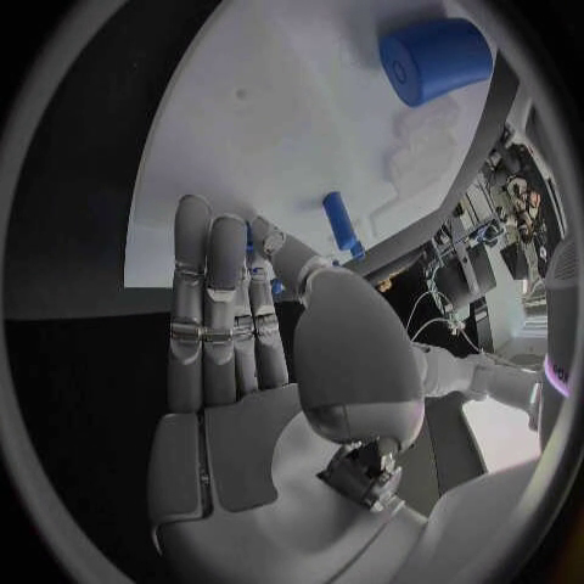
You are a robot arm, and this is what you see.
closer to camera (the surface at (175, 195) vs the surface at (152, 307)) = surface at (175, 195)
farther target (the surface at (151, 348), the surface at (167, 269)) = surface at (151, 348)
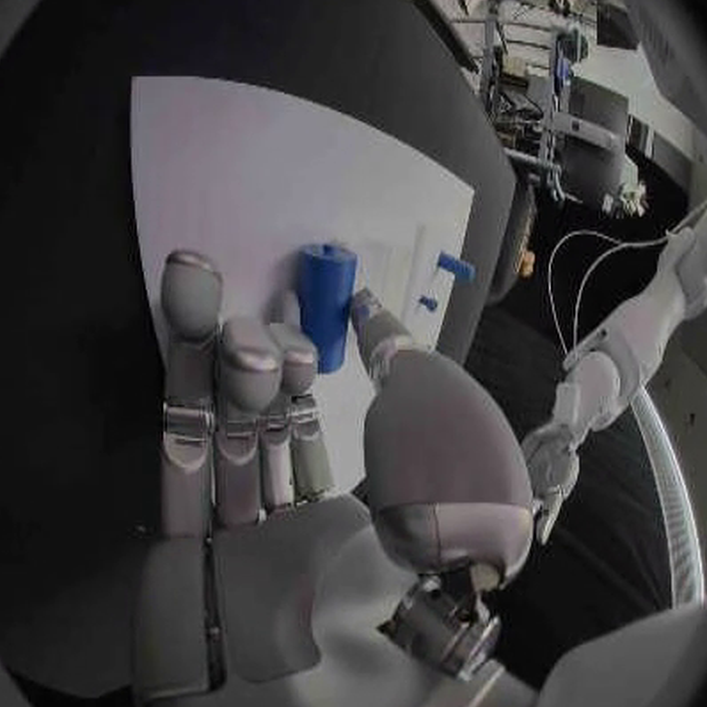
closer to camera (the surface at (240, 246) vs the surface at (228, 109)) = surface at (228, 109)
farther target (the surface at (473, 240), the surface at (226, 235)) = surface at (473, 240)
